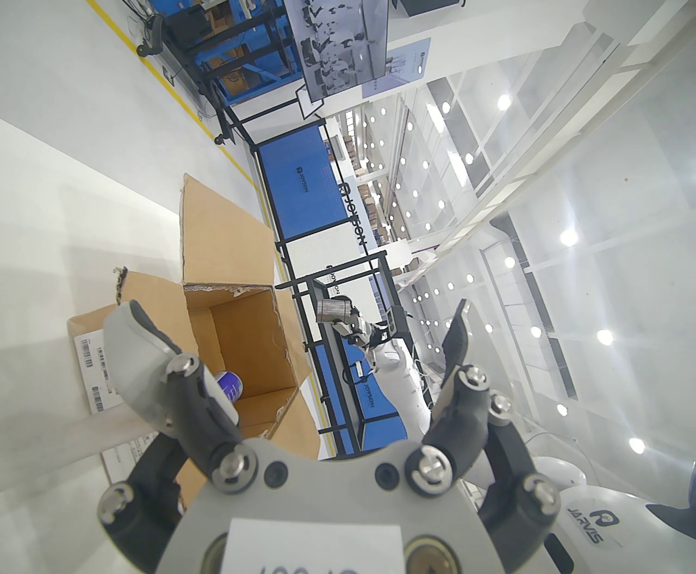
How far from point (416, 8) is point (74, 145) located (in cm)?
355.3

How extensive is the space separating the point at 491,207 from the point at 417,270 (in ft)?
6.39

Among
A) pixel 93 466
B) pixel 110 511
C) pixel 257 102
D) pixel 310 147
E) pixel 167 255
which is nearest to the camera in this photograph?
pixel 110 511

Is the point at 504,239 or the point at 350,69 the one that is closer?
the point at 350,69

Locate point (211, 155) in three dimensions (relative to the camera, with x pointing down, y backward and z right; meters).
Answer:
(-1.272, -2.376, -1.133)

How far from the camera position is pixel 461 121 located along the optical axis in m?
4.54

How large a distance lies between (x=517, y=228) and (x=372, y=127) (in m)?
3.57

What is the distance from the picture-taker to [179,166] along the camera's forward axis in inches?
70.55

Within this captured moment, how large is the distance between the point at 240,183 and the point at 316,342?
2.10 metres

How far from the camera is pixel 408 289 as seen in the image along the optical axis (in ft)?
20.55

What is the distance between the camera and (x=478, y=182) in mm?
4641

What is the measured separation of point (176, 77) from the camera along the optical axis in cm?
208.3

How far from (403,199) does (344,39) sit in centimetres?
399.4

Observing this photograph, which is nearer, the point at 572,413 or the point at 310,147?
the point at 310,147

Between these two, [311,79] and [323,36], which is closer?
[323,36]

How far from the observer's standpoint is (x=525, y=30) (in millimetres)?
2803

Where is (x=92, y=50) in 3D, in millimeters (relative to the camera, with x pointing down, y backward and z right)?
(-1297, -1215, -1289)

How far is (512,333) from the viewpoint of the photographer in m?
4.97

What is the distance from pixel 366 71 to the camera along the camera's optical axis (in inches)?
99.29

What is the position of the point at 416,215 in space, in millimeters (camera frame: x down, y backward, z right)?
(-1716, -5840, 1881)

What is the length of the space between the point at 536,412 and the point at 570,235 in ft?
10.96

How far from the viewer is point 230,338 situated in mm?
573

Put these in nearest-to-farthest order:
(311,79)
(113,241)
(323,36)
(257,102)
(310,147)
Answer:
(113,241) → (323,36) → (311,79) → (257,102) → (310,147)
